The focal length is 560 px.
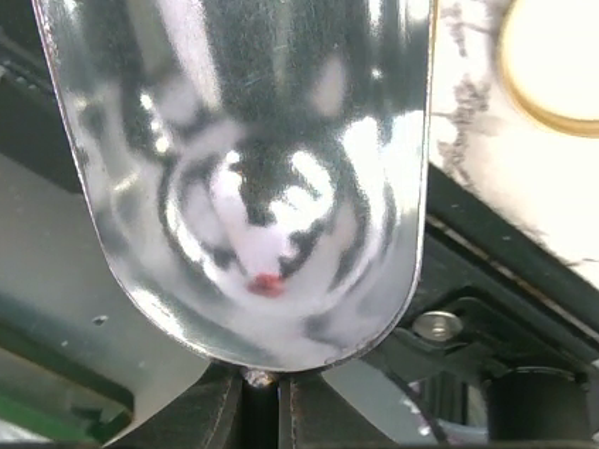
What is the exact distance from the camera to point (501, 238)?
30.1 cm

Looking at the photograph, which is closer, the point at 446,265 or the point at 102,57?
the point at 102,57

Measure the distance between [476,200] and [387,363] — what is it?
0.547 ft

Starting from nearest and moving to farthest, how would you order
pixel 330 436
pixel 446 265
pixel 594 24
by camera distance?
pixel 330 436 → pixel 594 24 → pixel 446 265

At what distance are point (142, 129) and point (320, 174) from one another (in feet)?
0.095

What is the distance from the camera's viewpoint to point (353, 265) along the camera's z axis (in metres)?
0.094

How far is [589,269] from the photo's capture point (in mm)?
302

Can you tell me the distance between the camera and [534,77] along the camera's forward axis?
233mm

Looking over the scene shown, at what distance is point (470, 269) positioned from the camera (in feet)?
1.057

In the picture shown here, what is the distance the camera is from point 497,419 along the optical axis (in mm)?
342

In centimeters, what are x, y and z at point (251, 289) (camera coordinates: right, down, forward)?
(-0.8, 1.1, 9.3)

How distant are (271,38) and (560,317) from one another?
1.043 ft

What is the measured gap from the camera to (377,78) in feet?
0.283

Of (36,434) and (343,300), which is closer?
(343,300)

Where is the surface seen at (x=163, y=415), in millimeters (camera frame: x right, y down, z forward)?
(-22, 31, 87)

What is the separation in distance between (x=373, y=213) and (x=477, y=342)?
0.971 feet

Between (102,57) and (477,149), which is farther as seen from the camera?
(477,149)

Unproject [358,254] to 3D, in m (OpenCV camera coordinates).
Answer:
(0.010, 0.005, 0.093)

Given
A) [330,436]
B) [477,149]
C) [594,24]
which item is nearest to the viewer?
[330,436]

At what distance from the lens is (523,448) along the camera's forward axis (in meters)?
0.033

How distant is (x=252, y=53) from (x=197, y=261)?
0.034 m

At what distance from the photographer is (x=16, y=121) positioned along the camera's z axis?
1.010 ft
